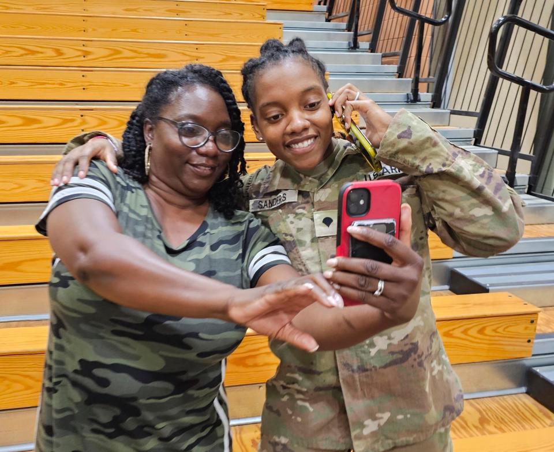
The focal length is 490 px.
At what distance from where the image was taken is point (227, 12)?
343 centimetres

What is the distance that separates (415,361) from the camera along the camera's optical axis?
804 mm

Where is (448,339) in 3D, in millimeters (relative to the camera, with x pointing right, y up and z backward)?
(576, -380, -1649)

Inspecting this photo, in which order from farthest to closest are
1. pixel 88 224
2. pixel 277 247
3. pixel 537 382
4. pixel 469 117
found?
1. pixel 469 117
2. pixel 537 382
3. pixel 277 247
4. pixel 88 224

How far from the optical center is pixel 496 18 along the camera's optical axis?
3.61 metres

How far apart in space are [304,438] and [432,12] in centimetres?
382

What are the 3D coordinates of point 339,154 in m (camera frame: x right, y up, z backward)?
(0.11, 0.12, -0.86)

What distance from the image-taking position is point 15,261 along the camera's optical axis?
5.36ft

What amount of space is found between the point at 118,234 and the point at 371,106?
480 mm

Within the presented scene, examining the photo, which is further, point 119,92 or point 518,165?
point 518,165

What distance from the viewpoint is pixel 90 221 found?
0.59 metres

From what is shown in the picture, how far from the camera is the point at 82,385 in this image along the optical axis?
0.69 meters

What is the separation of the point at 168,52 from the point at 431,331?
2.43 m

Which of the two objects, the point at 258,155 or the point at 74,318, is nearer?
the point at 74,318

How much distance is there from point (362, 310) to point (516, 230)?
0.31 m

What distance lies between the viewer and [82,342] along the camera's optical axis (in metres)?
0.68

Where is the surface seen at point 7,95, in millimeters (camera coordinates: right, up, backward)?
(-1325, 642, -2414)

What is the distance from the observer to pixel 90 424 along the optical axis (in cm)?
70

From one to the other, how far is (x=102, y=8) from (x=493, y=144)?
2857mm

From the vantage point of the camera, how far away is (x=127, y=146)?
833 millimetres

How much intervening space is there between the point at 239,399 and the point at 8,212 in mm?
1160

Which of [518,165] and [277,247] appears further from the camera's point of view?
[518,165]

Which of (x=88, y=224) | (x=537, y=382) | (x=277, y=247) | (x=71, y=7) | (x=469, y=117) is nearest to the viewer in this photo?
(x=88, y=224)
